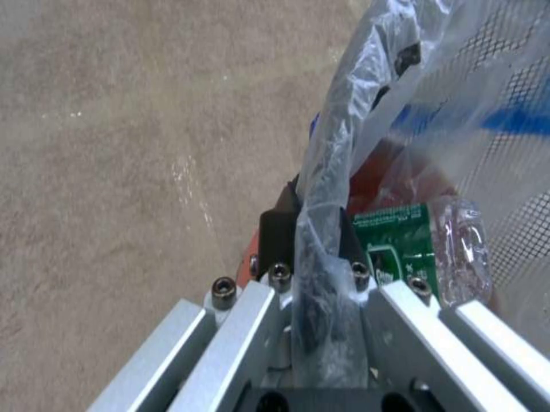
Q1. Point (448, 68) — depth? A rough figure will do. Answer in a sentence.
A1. The distance between the lens and point (448, 68) is 148 mm.

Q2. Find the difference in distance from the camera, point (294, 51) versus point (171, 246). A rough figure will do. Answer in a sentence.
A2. The distance from the camera to point (294, 51) exceeds that to point (171, 246) by 222 mm.

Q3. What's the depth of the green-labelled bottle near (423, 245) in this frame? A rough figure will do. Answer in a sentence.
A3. The green-labelled bottle near (423, 245) sits 164 mm from the camera.

